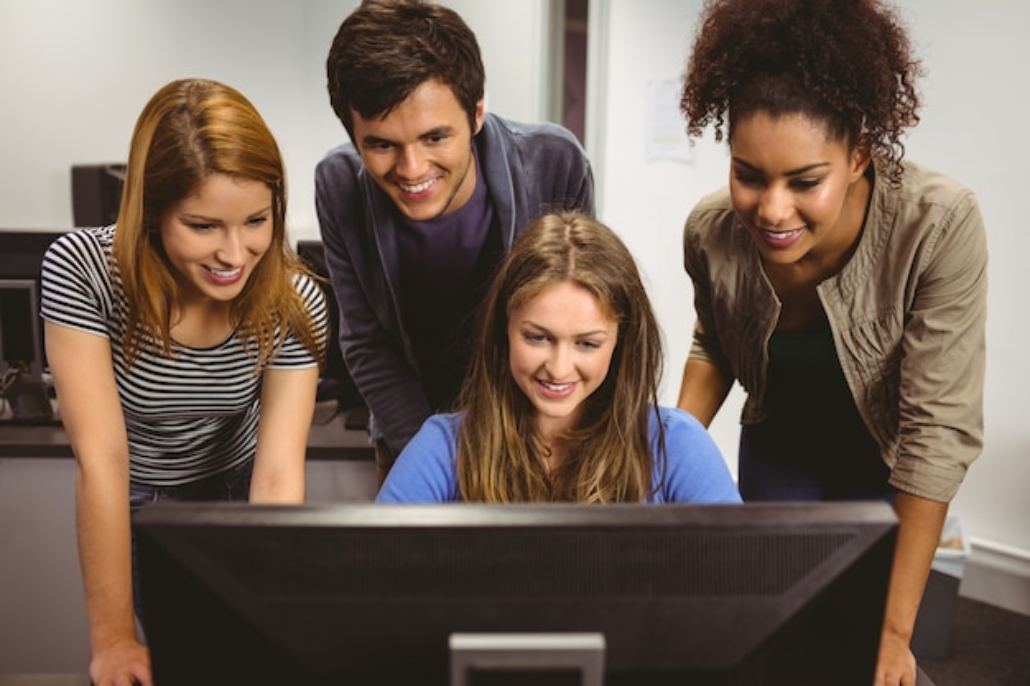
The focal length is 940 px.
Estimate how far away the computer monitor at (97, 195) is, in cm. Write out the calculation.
Endpoints: (98, 164), (98, 226)
Actual size ≈ 25.2 cm
Size in the image = 226 − 164 = 62 px
Depth = focal length × actual size / size in the image = 940 × 25.2 / 62 = 382.1 cm
